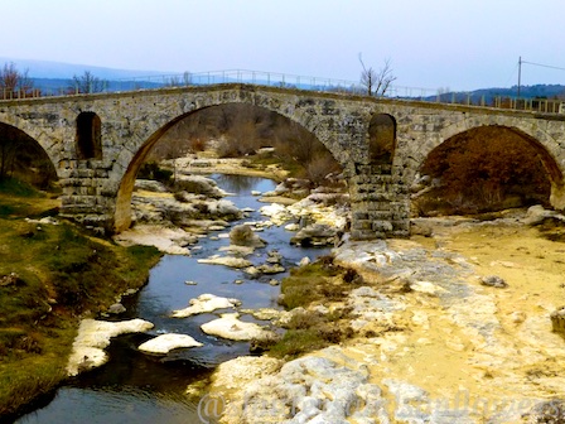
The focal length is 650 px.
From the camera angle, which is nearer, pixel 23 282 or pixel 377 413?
pixel 377 413

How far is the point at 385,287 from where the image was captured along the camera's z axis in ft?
74.2

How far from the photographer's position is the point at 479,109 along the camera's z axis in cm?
2925

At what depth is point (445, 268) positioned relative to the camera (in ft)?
78.9

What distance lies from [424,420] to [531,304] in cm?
836

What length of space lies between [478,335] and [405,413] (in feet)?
17.2

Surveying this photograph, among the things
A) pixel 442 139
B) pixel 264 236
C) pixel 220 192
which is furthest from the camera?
pixel 220 192

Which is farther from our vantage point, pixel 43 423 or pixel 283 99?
pixel 283 99

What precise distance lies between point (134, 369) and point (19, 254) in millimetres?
9109

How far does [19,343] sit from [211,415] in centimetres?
637

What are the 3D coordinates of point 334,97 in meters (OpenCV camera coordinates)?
(2.36, -5.17, 29.72)

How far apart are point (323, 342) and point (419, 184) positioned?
97.5 feet

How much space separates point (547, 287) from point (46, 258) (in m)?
17.3

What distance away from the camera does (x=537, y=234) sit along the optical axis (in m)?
29.1

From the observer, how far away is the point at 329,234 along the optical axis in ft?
115

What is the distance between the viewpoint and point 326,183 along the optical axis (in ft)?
178

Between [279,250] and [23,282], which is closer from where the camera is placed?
[23,282]

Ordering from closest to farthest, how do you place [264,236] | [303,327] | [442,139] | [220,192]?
[303,327]
[442,139]
[264,236]
[220,192]

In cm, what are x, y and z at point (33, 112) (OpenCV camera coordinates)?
(-1206, -480, 3076)

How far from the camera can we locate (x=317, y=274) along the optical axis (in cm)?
2550

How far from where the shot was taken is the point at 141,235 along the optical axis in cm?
3292

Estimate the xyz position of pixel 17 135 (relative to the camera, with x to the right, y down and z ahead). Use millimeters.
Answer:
(-18428, -5305, 44038)

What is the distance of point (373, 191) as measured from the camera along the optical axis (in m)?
30.0
